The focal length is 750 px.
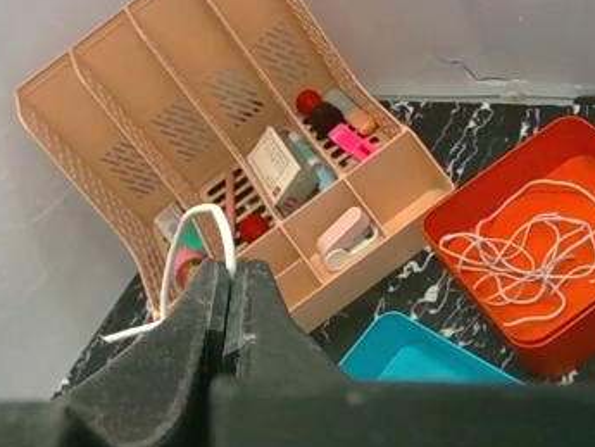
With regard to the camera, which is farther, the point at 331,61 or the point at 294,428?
the point at 331,61

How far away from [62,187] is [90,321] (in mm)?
188

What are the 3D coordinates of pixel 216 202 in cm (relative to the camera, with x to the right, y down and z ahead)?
(-10.8, -2.8, 98.3)

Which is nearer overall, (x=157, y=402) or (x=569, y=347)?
(x=157, y=402)

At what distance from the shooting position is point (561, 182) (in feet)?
2.40

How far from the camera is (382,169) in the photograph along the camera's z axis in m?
0.77

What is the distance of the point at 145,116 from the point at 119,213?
0.12m

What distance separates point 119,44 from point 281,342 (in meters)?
0.80

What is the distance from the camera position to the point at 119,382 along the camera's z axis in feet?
0.28

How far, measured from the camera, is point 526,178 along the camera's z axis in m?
0.74

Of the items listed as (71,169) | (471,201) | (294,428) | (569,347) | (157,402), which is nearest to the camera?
(294,428)

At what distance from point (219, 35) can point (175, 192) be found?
0.20 metres

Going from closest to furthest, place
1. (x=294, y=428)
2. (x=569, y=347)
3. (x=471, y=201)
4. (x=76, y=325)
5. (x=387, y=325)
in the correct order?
(x=294, y=428), (x=569, y=347), (x=387, y=325), (x=471, y=201), (x=76, y=325)

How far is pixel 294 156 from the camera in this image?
0.89 meters

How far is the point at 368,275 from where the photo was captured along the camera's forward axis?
76.5 centimetres

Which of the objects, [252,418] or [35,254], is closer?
[252,418]

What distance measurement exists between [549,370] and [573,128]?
240mm

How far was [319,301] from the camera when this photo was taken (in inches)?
29.90

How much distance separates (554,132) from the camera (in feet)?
2.36

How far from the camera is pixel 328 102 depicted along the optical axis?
949 millimetres

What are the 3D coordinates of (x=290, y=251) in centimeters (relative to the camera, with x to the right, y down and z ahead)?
(-0.8, 2.7, 76.5)

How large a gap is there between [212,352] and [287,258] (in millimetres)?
671

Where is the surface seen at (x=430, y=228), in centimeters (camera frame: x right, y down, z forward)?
(12.6, 0.4, 72.4)
